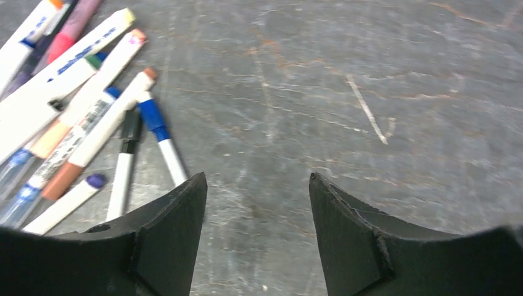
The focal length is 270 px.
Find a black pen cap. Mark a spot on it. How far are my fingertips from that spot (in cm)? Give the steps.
Where the fingertips would meet: at (257, 178), depth ≈ 15.0 cm
Black pen cap: at (131, 129), depth ≈ 20.4 cm
Ahead = object depth - fingertip depth = 20.4 - 15.0 = 5.4 cm
Right of the fingertips ≈ -9.7 cm
Down from the fingertips ≈ -3.1 cm
Total distance = √(ahead² + right² + down²) = √(5.4² + (-9.7)² + (-3.1)²) = 11.5 cm
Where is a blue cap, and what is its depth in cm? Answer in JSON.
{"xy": [111, 90], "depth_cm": 20.8}
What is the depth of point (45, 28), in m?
0.211
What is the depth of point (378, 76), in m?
0.240
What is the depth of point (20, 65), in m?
0.204
